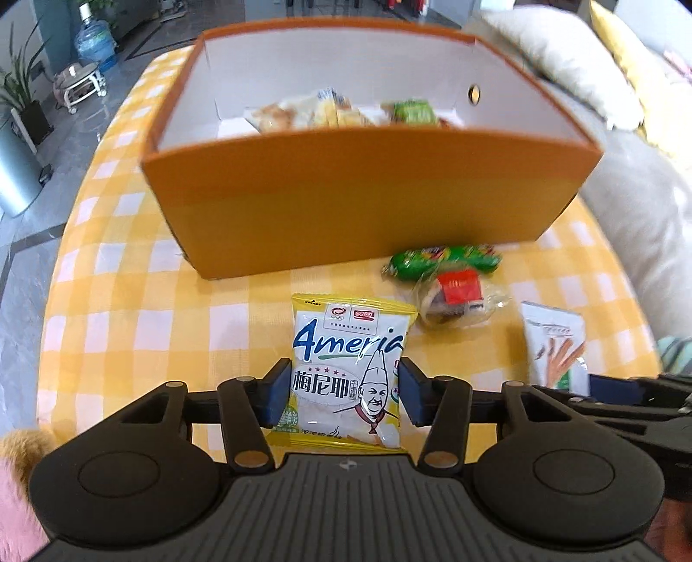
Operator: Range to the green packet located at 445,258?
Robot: 21.5 cm
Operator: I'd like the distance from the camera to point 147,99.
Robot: 33.9 cm
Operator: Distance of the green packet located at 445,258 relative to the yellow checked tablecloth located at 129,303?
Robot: 23.1 cm
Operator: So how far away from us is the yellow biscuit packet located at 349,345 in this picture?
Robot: 14.5 cm
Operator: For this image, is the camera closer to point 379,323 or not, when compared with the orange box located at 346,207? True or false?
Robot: true
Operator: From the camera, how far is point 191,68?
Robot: 18.7 cm
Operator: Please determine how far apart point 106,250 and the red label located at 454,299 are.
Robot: 27.1 cm
